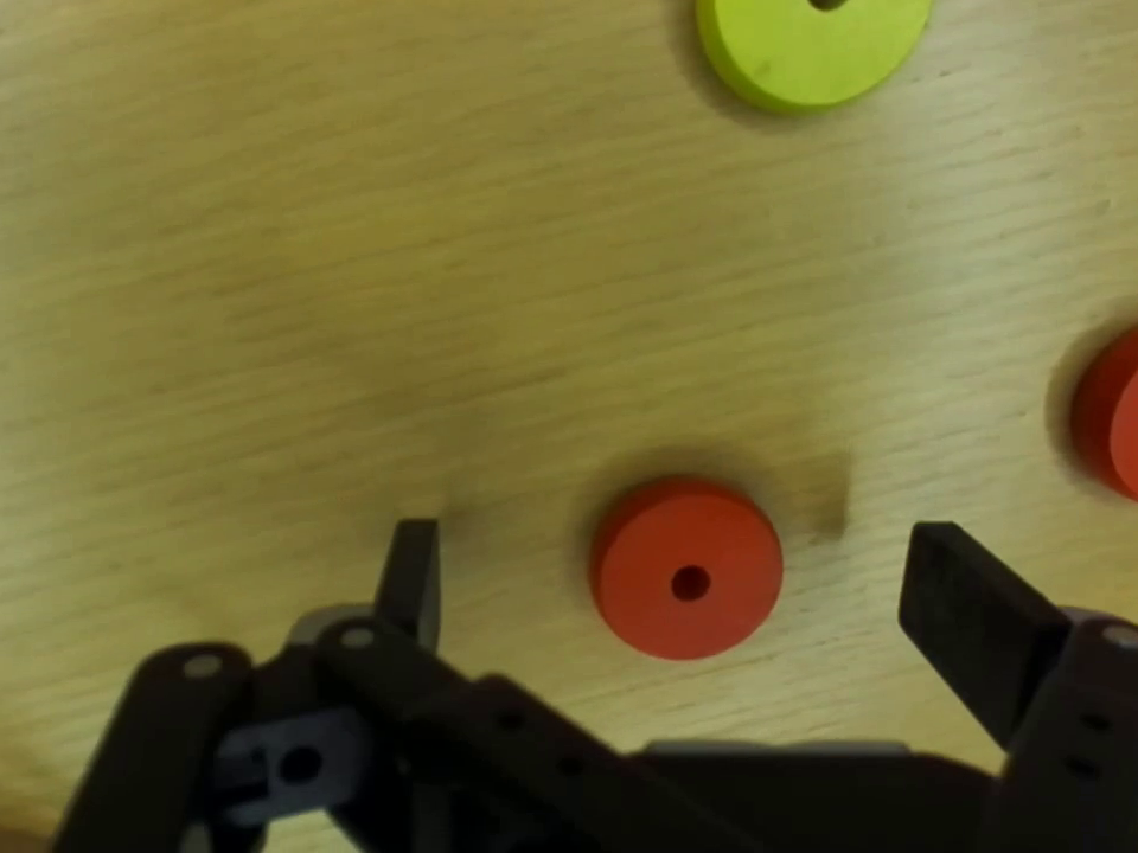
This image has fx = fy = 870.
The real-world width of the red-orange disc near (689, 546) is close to 37 millimetres.
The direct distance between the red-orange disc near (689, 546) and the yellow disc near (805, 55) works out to 87 millimetres.
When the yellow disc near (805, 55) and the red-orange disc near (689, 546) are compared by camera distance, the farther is the red-orange disc.
